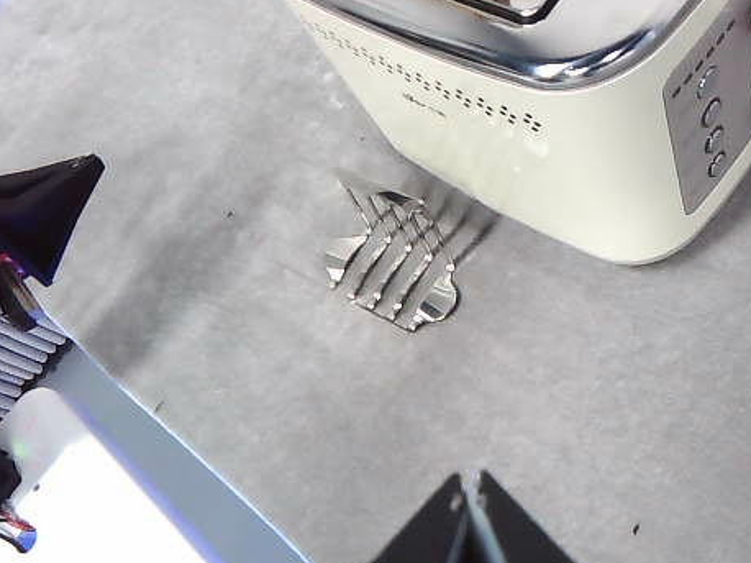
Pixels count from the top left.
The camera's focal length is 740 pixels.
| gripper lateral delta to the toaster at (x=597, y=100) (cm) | right by 5.0 |
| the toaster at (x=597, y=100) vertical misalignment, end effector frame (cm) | up by 5.7 |
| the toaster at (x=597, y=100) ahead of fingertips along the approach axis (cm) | 20.8 |
